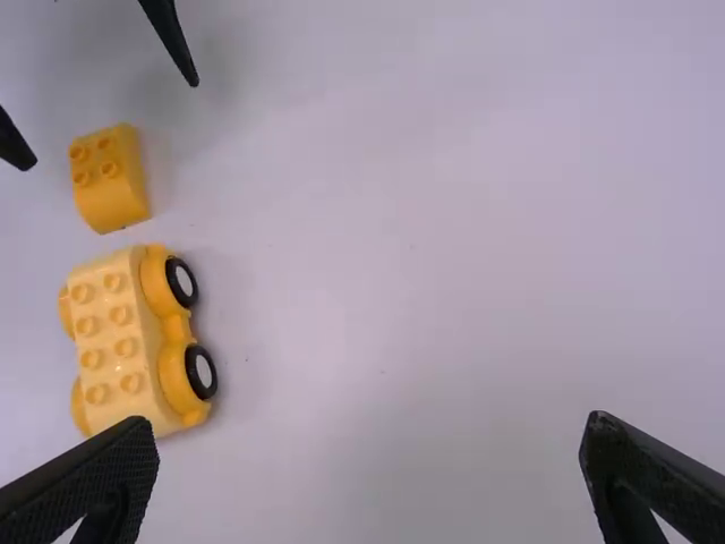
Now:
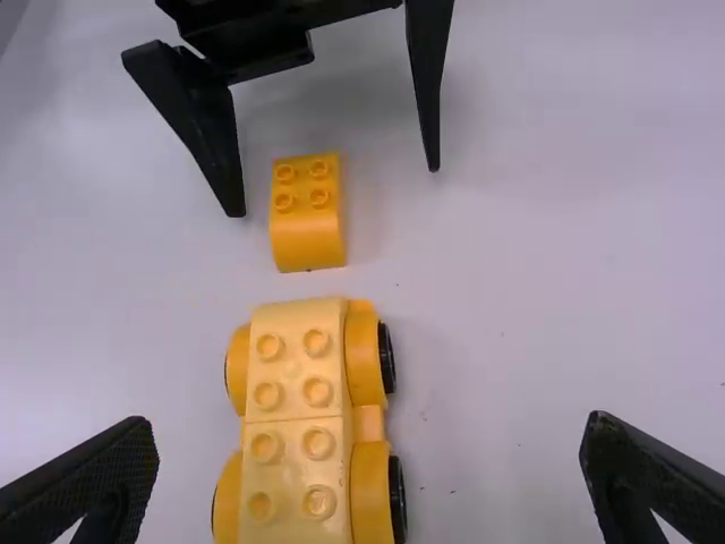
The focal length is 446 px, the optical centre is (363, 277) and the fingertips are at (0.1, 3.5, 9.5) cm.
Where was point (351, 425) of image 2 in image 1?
[159, 330]
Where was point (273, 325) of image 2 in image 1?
[82, 278]
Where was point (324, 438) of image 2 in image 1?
[130, 343]
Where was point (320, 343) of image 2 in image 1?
[116, 283]
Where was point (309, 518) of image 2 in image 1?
[127, 393]
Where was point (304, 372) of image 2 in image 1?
[108, 304]
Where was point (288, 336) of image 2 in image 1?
[93, 282]
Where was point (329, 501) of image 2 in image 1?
[139, 381]
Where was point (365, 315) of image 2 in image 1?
[156, 255]
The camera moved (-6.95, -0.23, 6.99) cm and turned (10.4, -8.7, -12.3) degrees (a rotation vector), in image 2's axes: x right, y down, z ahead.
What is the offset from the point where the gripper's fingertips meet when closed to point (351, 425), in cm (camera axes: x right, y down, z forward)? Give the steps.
Match in image 1: (159, 330)
Lens distortion: small
Without the rotation = (159, 330) rotated by (-10.4, 8.7, 12.3) degrees = (216, 372)
Shift in x = 216 - 351 = -135 px
Pixels from centre = 216 - 363 = -147 px
Depth = (focal length × move right - pixels from centre × move ahead) / shift = (446 × (-6.95) - (-147) × 6.99) / (-135) = (-3099.7 - (-1027.53)) / (-135) = -2072.17 / (-135) = 15.3 cm
Right of the camera = (x - centre x) × depth / focal length = (351 - 363) × 15.3 / 446 = -0.4 cm
Down from the camera = (y - centre y) × depth / focal length = (425 - 277) × 15.3 / 446 = 5.1 cm
Offset = (right, down, depth) - fingertips = (-0.4, 5.1, 15.3) - (0.1, 3.5, 9.5) = (-0.5, 1.6, 5.8) cm
Between the fingers? no
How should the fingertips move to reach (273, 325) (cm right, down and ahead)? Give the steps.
Match in image 1: (82, 278)
Lens distortion: small
Without the rotation = (82, 278) rotated by (-10.4, 8.7, 12.3) degrees = (165, 307)
Shift in x = 165 - 273 = -108 px
Pixels from centre = 165 - 363 = -198 px
Depth = (focal length × move right - pixels from centre × move ahead) / shift = (446 × (-6.95) - (-198) × 6.99) / (-108) = (-3099.7 - (-1384.02)) / (-108) = -1715.68 / (-108) = 15.9 cm
Right of the camera = (x - centre x) × depth / focal length = (273 - 363) × 15.9 / 446 = -3.2 cm
Down from the camera = (y - centre y) × depth / focal length = (325 - 277) × 15.9 / 446 = 1.7 cm
Offset = (right, down, depth) - fingertips = (-3.2, 1.7, 15.9) - (0.1, 3.5, 9.5) = (-3.3, -1.8, 6.4) cm
Between the fingers? no
